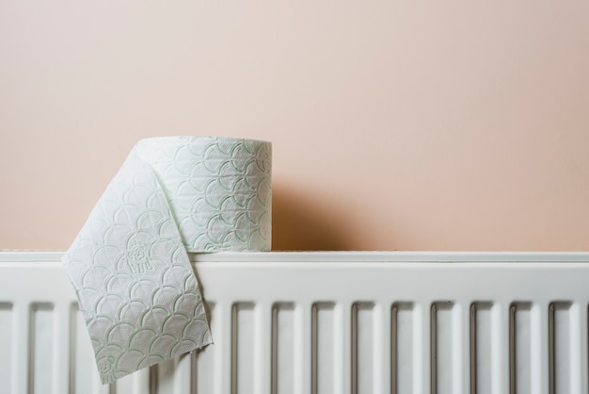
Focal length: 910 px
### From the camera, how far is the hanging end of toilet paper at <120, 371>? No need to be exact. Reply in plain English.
759 millimeters.

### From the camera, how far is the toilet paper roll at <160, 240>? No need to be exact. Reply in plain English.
768 millimeters.

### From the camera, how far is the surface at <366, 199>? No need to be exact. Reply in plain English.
928 millimeters.

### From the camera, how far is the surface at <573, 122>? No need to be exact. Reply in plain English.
927 millimeters.

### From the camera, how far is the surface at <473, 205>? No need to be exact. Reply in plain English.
923 millimeters.

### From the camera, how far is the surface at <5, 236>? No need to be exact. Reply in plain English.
944 millimeters.

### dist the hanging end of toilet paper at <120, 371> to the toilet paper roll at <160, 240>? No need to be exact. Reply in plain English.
They're about 114 millimeters apart.

